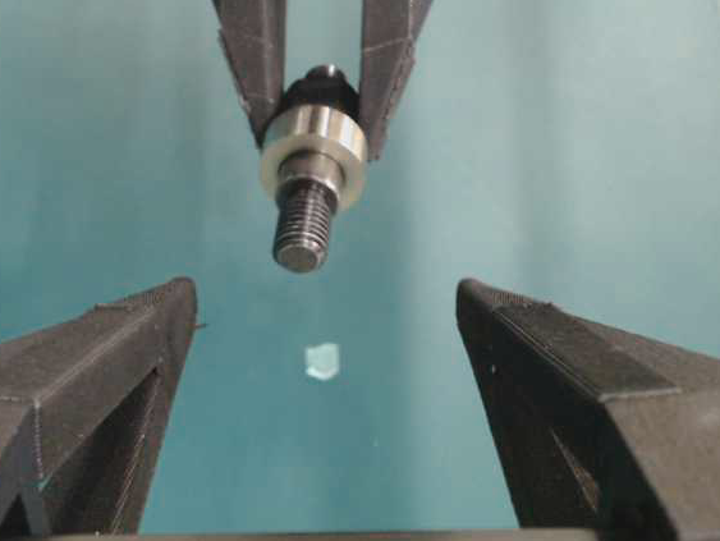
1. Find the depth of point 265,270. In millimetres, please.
306 mm
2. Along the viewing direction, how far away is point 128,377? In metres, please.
0.118 m
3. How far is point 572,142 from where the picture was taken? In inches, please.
12.9 in
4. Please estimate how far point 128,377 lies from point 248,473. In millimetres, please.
178 mm
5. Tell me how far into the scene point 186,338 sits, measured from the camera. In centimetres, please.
15.9 cm
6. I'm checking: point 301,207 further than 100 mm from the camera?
yes
